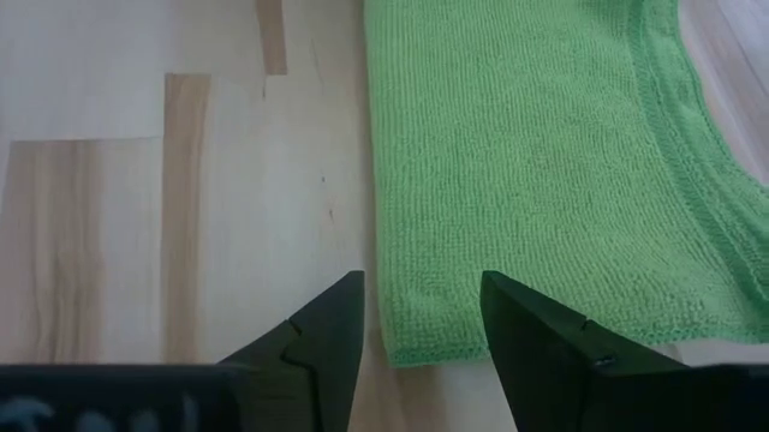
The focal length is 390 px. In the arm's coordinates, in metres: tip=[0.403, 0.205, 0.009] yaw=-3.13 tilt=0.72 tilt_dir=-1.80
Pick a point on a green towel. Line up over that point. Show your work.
Green towel: at (561, 180)
Where the gripper would land: (407, 293)
Offset right in the picture ≈ 0.064 m
Offset up in the picture ≈ 0.047 m
Picture right, in the arm's axes = (cos(yaw), sin(yaw)) = (cos(-3.13), sin(-3.13)) = (-1.000, -0.012)
Picture up, in the arm's axes = (-sin(yaw), cos(yaw)) = (0.012, -1.000)
Move = offset right * picture right + offset up * picture up = 0.064 * (-1.000, -0.012) + 0.047 * (0.012, -1.000) = (-0.063, -0.048) m
New position = tip + move = (0.403, 0.205) + (-0.063, -0.048) = (0.340, 0.157) m
Distance to move = sqrt((-0.063)^2 + (-0.048)^2) = 0.079 m
Lined up to begin with (within 0.02 m)? 0.079 >= 0.02, so no
